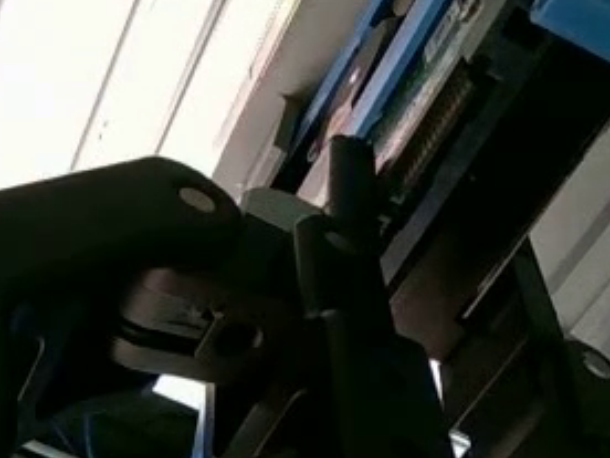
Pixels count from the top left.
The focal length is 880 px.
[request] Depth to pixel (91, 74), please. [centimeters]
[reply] 28.6 centimeters.
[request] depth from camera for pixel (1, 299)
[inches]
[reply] 3.3 inches.
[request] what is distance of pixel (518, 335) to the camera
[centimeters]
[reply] 12.9 centimeters.
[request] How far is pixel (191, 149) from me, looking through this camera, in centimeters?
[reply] 29.4 centimeters.
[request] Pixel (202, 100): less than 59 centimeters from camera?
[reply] Yes.
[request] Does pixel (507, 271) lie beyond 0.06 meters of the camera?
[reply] Yes.
